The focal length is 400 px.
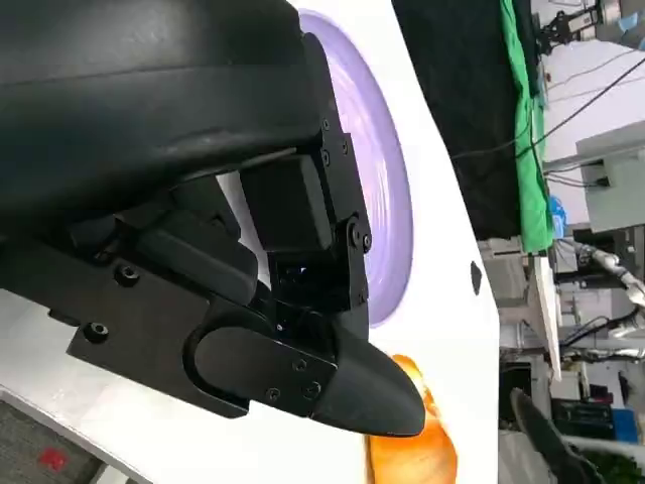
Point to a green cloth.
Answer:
(522, 121)

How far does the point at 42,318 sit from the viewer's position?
11.8 cm
